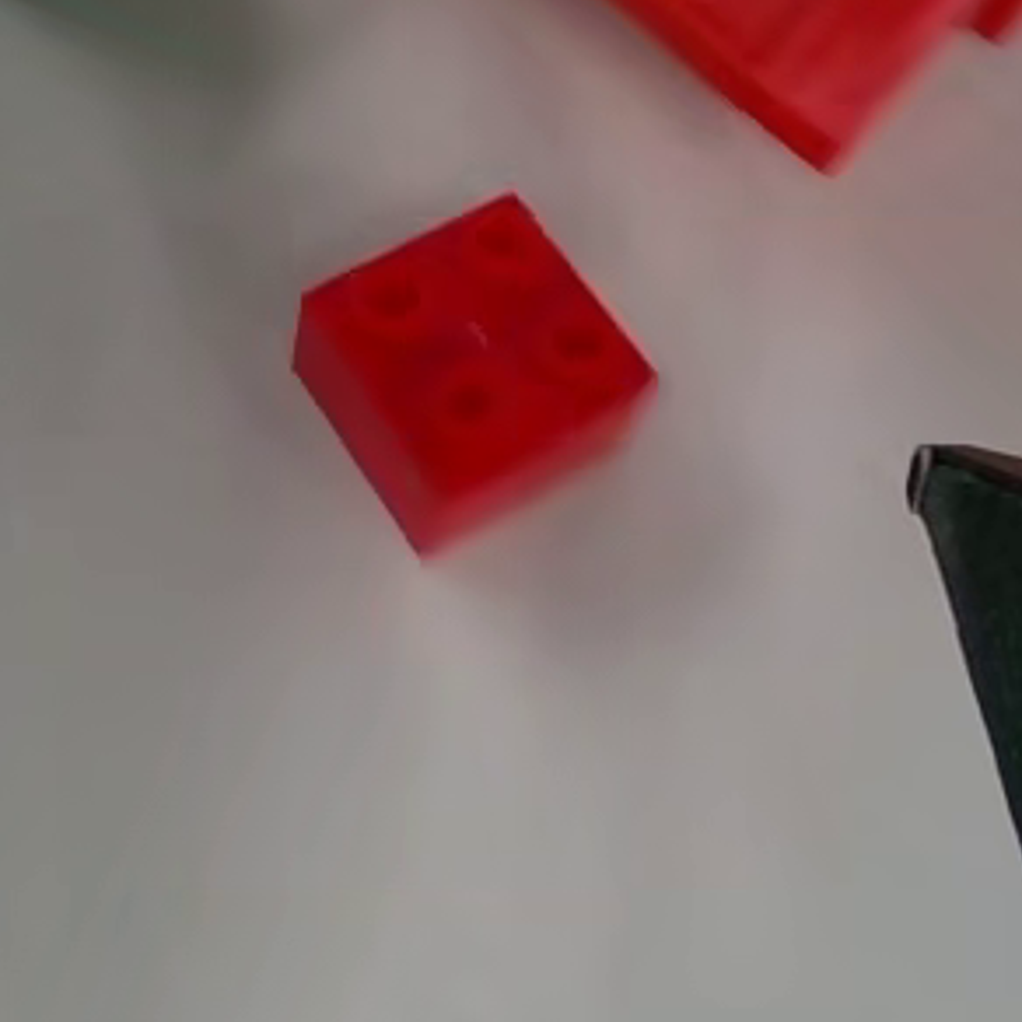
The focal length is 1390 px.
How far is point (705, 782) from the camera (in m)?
0.170
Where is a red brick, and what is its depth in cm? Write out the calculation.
Pixel: (467, 362)
Edges: (343, 446), (585, 285)
Size in the image = sqrt((585 - 343)^2 + (446 - 285)^2) = 291 px
Physical size: about 3.6 cm
Distance = focal length * physical size / size in the image = 1390 * 3.6 / 291 = 17.2 cm
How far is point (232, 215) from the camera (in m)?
0.195
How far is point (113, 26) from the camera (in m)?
0.206
